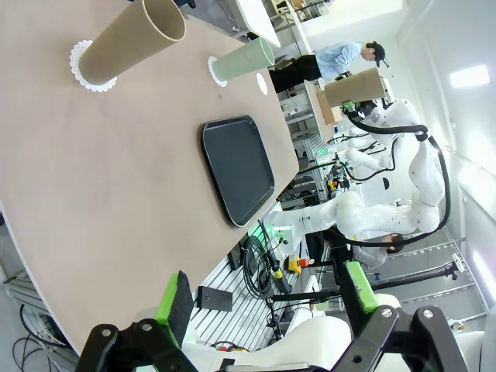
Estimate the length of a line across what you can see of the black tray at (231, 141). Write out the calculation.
Actual span ≈ 26.4 cm
Opposite edges: (223, 119), (255, 213)
Apparent span = √((255 − 223)² + (213 − 119)²) = 99 px
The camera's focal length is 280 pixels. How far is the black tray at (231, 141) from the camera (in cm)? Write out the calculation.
Distance from the camera = focal length × actual span / apparent span = 280 × 26.4 / 99 = 74.7 cm
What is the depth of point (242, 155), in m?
0.772
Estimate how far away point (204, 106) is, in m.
0.650
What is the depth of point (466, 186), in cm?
310.6
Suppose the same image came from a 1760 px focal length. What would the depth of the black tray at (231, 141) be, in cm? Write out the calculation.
Distance from the camera = focal length × actual span / apparent span = 1760 × 26.4 / 99 = 469.3 cm
